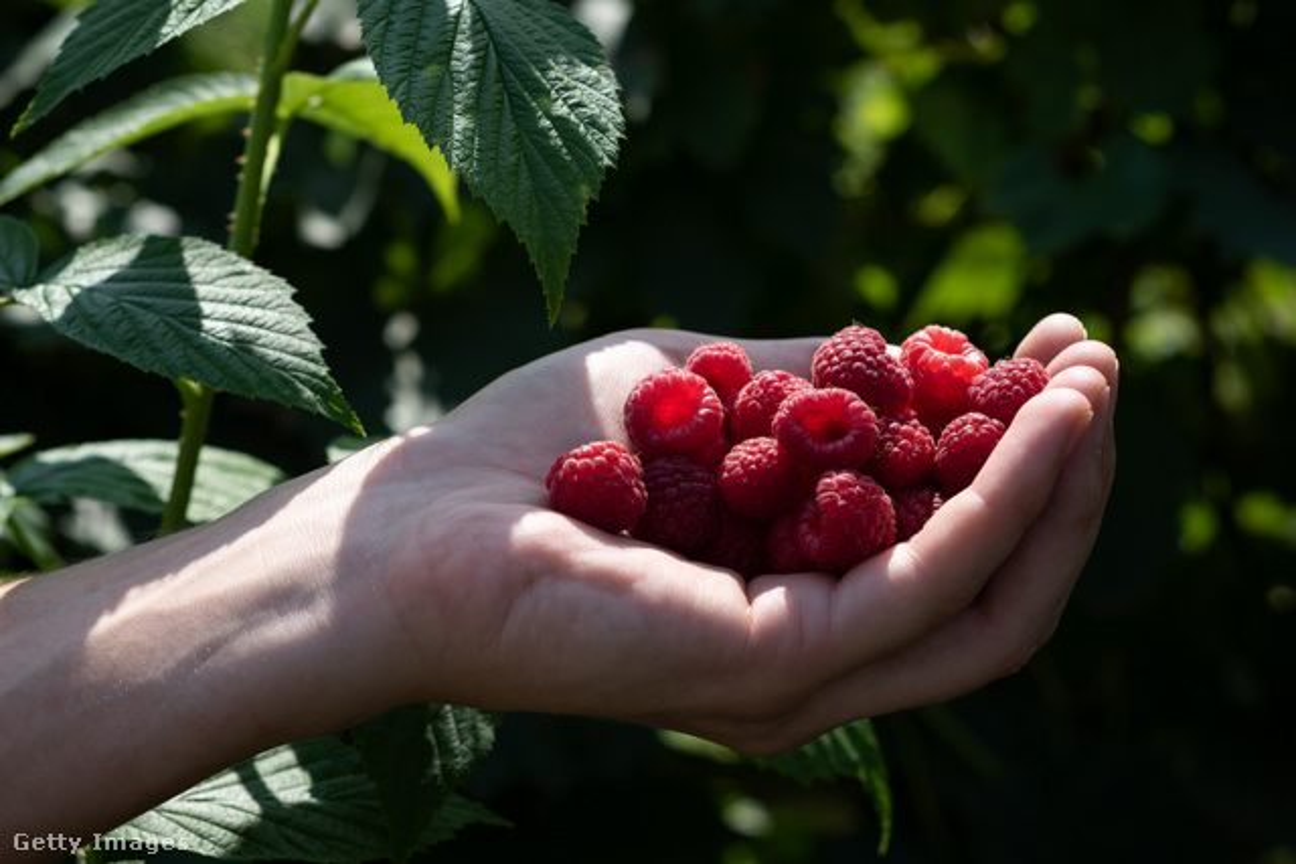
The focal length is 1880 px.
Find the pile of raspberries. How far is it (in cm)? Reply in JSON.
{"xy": [796, 450], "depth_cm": 37.5}
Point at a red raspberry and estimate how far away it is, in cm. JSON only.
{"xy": [940, 373], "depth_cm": 39.8}
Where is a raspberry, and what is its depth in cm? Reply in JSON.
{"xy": [827, 427], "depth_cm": 37.6}
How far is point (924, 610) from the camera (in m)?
0.317
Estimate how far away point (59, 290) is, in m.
0.325
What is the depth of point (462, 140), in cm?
30.8
